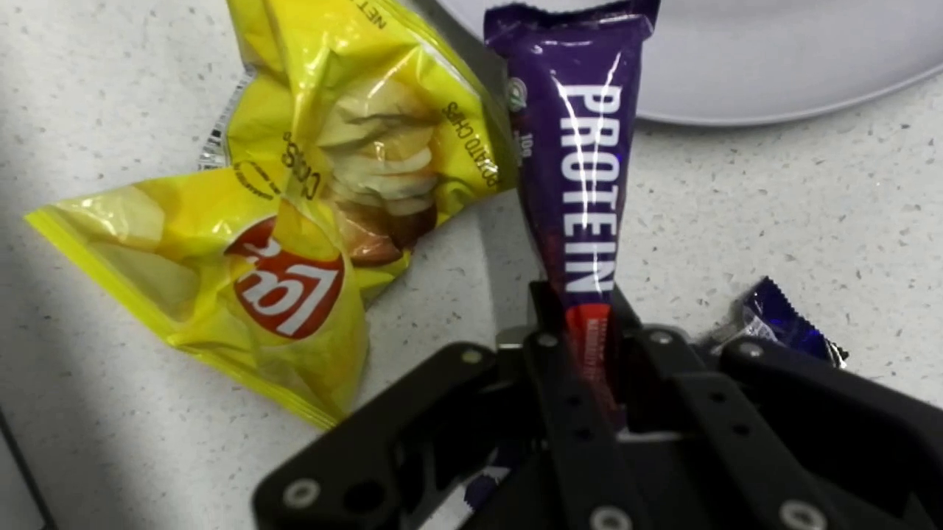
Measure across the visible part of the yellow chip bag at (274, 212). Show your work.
Actual span ≈ 14.0 cm
Edges: (164, 339), (432, 32)
Span in pixels = sqrt((432 - 164)^2 + (339 - 32)^2) = 408 px
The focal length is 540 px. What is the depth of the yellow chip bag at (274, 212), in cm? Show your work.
Distance = focal length * actual span / span in pixels = 540 * 14.0 / 408 = 18.5 cm
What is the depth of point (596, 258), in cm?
14.2
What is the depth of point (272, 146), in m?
0.182
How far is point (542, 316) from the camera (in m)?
0.140
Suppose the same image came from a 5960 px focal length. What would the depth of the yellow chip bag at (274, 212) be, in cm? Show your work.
Distance = focal length * actual span / span in pixels = 5960 * 14.0 / 408 = 204.5 cm
